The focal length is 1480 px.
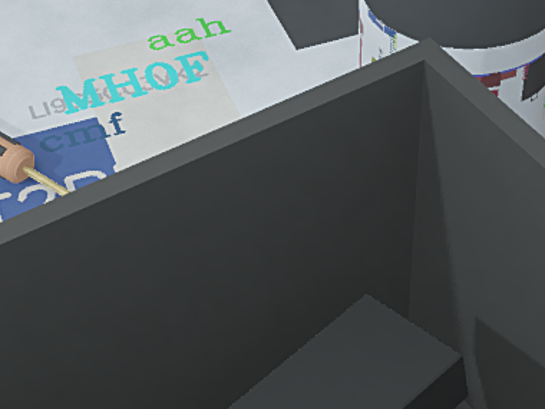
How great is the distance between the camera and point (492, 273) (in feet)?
1.955

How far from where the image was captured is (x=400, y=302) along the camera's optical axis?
2.206ft

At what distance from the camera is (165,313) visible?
585mm

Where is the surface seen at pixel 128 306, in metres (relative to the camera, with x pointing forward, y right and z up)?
(0.569, -0.056, -0.039)

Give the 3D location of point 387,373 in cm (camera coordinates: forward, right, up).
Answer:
(55.8, 4.3, -6.4)

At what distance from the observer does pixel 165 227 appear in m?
0.553

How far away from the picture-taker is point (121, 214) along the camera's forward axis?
0.535m

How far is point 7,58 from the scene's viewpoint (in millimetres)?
850

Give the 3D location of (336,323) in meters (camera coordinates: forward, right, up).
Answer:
(0.580, 0.025, -0.047)

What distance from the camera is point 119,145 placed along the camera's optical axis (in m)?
0.795

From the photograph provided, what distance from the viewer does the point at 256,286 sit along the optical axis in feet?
1.988

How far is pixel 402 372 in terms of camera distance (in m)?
0.557

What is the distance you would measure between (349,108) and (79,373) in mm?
148
